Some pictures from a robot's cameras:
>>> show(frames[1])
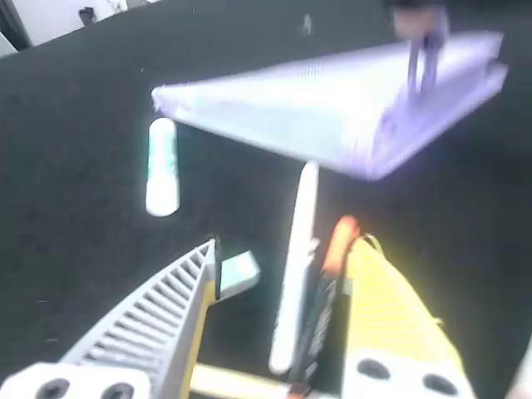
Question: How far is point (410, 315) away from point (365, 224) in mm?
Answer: 177

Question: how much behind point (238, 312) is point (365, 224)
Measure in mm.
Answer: 41

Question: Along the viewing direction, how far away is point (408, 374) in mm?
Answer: 74

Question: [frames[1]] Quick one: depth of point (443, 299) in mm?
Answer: 227

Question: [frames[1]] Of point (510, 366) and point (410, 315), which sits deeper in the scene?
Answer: point (510, 366)

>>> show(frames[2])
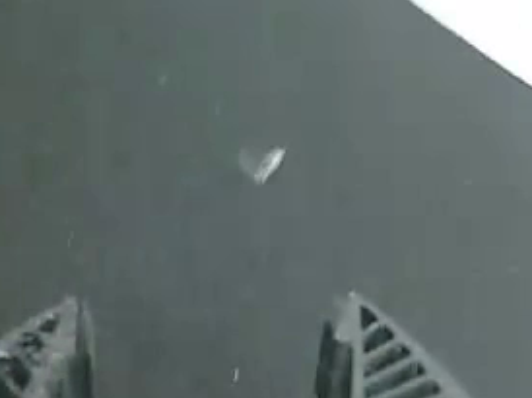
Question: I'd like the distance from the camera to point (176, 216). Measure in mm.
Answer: 311

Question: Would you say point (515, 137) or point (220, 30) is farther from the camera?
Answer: point (515, 137)

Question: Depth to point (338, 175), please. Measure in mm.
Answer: 378

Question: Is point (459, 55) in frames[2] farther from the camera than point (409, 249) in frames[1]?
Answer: Yep.

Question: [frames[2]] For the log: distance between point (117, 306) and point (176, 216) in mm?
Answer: 45

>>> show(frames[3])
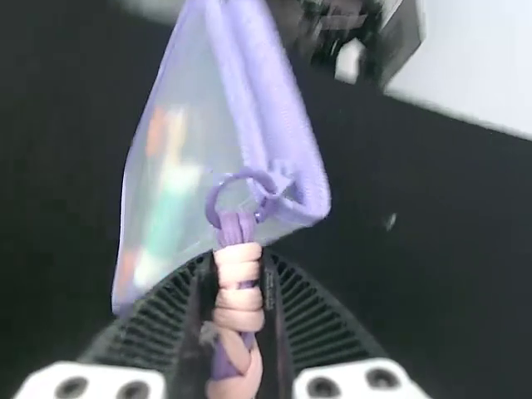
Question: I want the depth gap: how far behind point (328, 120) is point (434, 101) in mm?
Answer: 430

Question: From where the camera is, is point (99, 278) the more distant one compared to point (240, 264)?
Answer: Yep.

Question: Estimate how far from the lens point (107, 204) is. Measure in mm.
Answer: 315

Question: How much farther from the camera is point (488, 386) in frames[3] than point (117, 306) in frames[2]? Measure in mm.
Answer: 46

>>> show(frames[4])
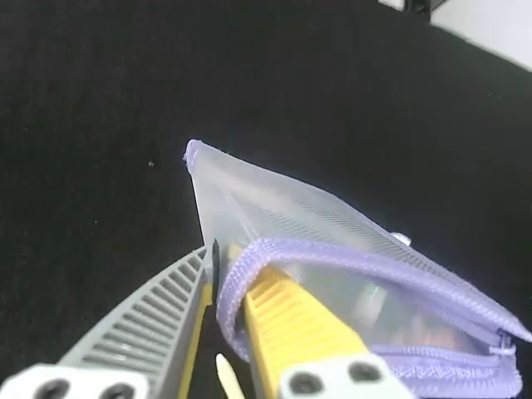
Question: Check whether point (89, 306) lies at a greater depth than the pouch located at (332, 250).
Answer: Yep.

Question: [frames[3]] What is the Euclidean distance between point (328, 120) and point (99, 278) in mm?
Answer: 262

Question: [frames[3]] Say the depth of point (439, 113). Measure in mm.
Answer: 429

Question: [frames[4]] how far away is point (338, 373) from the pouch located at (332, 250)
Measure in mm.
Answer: 56

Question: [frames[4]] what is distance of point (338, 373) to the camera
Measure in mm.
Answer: 75

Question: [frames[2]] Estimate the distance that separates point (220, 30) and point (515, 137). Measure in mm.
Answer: 189

